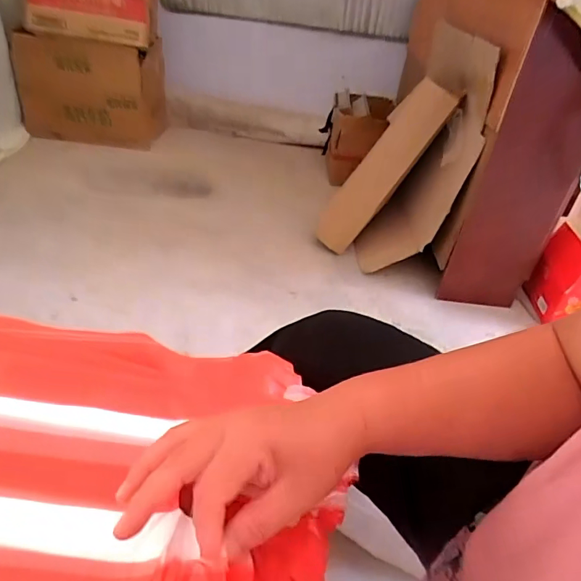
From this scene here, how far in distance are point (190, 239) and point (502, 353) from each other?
144.9 cm

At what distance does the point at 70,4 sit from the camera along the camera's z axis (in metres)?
1.643

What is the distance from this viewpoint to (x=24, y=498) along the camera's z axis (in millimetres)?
317

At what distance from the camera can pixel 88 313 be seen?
1.300 m

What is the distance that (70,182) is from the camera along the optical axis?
163.9 cm

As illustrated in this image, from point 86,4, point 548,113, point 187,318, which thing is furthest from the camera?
point 86,4

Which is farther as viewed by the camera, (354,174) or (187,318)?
(354,174)

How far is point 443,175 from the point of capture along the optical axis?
1.275 metres

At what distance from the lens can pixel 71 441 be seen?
0.351m

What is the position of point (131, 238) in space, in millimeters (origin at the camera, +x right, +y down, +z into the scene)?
(-543, -178, 1574)

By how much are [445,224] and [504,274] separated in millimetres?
277

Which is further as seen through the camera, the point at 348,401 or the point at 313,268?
the point at 313,268

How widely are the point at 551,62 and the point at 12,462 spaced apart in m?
1.268

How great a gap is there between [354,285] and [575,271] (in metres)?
0.632

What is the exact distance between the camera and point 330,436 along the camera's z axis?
12.10 inches

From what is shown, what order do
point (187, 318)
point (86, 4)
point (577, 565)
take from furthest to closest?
point (86, 4) > point (187, 318) > point (577, 565)

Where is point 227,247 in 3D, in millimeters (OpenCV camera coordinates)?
(-238, -165, 1747)

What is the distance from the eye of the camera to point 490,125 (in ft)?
3.830

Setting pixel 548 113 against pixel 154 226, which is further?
pixel 154 226

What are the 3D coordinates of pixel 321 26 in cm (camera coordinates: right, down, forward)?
(14.7, -127.0, 221.8)

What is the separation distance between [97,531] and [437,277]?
1282mm

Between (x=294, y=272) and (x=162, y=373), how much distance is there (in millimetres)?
1140

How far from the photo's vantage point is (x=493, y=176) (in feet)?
4.090
